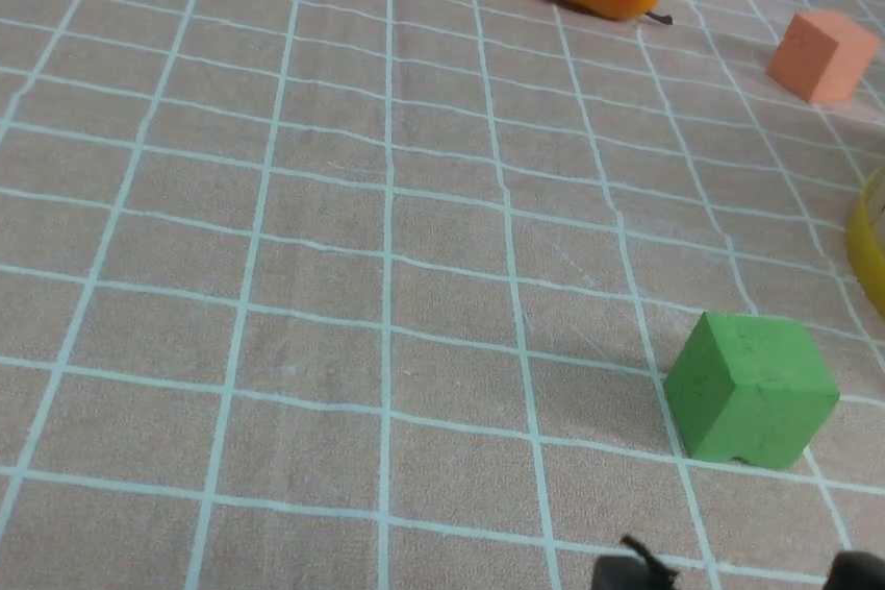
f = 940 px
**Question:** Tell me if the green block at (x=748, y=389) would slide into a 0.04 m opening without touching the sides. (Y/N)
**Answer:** N

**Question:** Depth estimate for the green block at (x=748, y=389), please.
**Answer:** 279 mm

